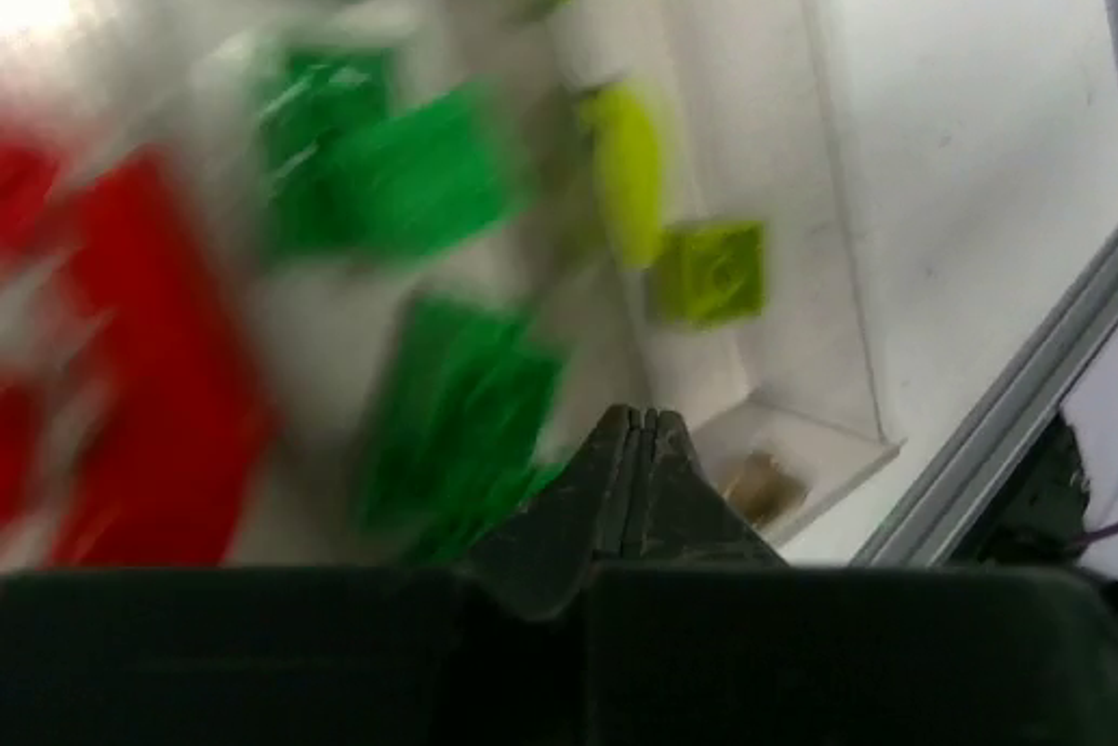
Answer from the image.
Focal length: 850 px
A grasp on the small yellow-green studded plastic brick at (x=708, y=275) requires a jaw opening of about 3.5 cm.
